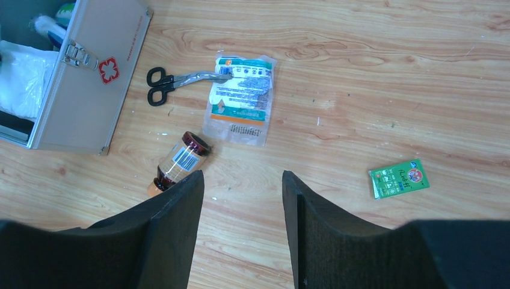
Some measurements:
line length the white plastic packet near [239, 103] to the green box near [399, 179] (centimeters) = 22
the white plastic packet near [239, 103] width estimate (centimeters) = 9
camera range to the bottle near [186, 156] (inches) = 13
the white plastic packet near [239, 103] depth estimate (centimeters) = 37
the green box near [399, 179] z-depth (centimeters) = 30
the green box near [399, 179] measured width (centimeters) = 3
